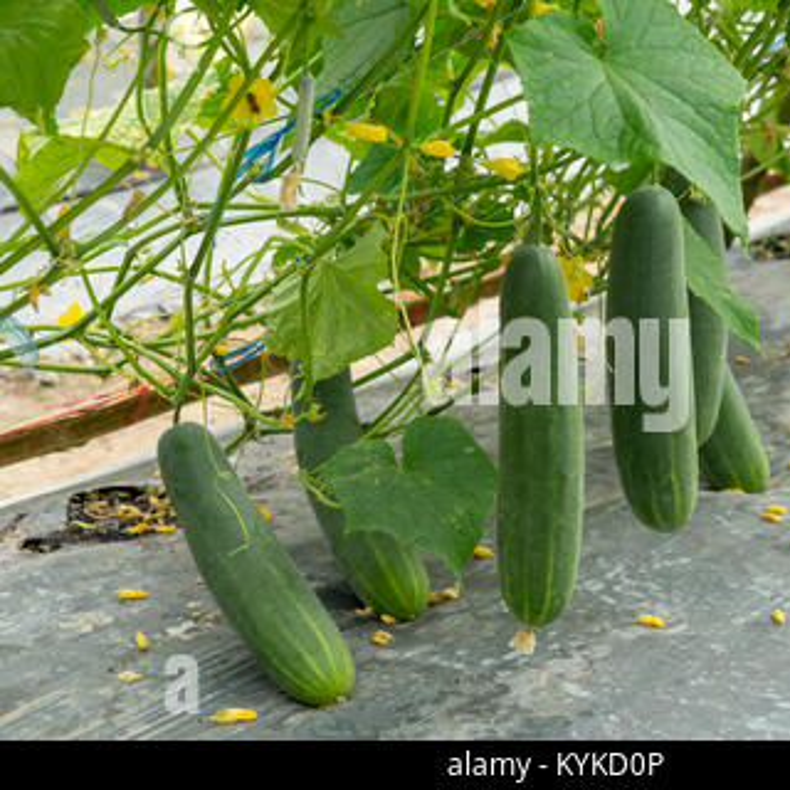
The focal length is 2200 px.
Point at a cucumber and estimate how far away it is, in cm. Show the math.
Pixel: (541, 450)
Edges: (541, 248), (541, 623)
Apparent size = 623 - 248 = 375 px
Physical size: about 21.5 cm
Distance = focal length * physical size / apparent size = 2200 * 21.5 / 375 = 126.1 cm
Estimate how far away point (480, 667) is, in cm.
139.6
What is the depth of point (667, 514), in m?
1.327
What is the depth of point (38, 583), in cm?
150.8
